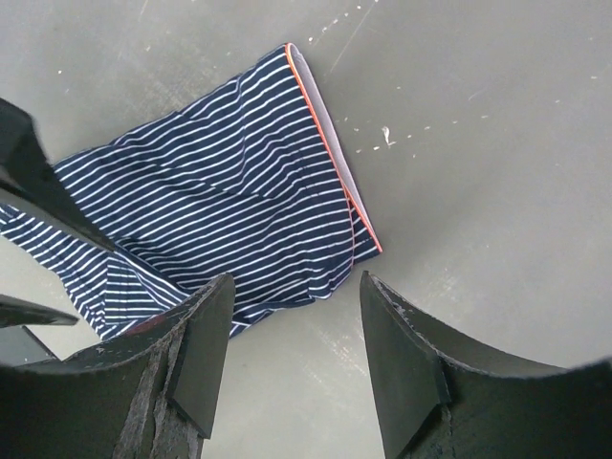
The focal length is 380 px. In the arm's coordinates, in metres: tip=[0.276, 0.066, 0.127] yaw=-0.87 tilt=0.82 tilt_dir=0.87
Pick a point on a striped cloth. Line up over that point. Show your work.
Striped cloth: at (234, 184)
Spot straight below the gripper: (324, 253)
Offset right in the picture ≈ -0.064 m
Offset up in the picture ≈ 0.046 m
Picture right, in the arm's axes = (cos(yaw), sin(yaw)) = (cos(-0.87), sin(-0.87)) = (0.645, -0.764)
Picture up, in the arm's axes = (-sin(yaw), cos(yaw)) = (0.764, 0.645)
Move = offset right × picture right + offset up × picture up = -0.064 × (0.645, -0.764) + 0.046 × (0.764, 0.645) = (-0.006, 0.079) m
Target = tip + move = (0.276, 0.066) + (-0.006, 0.079) = (0.270, 0.145) m
Distance to move = √((-0.006)² + 0.079²) = 0.079 m
Lined up to begin with (within 0.02 m)? 0.079 ≥ 0.02, so no
